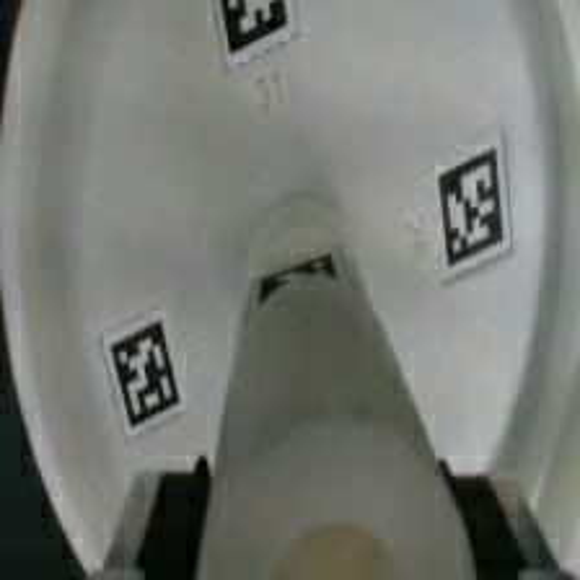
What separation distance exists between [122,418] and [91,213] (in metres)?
0.05

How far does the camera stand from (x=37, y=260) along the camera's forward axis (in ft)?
0.48

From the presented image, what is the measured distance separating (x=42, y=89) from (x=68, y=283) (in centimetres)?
4.0

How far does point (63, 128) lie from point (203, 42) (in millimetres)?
51

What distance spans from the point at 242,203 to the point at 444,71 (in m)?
0.07

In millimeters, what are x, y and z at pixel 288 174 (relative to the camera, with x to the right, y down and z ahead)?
(-2, -23, 148)

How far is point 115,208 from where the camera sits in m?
0.15

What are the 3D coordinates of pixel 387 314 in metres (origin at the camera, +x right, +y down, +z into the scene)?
(0.036, 0.006, 0.158)

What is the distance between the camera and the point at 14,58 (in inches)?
5.18

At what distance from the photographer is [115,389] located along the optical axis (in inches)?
6.37

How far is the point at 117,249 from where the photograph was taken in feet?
0.50

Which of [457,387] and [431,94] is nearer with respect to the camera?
[431,94]

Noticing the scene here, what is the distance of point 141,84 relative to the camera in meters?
0.14

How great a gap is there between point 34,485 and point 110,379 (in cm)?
4.5

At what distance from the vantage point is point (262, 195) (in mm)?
149

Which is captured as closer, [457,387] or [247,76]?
[247,76]

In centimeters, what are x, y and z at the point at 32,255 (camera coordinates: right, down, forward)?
(-9.1, -0.6, 14.3)

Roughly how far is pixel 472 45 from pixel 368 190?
0.04 m

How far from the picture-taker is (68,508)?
15.8 centimetres

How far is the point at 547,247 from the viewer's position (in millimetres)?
152
